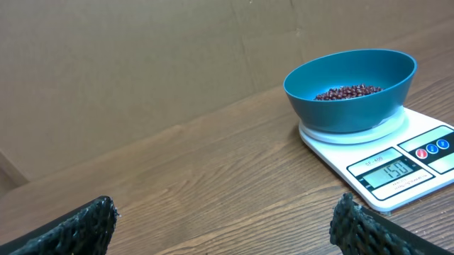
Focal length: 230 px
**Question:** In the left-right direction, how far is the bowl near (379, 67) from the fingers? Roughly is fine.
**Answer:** right 23 centimeters

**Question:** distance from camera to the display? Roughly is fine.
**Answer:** 26 centimeters

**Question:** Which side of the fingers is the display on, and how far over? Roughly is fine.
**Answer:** right 19 centimeters

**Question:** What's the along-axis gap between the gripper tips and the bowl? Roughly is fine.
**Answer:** 29 centimeters

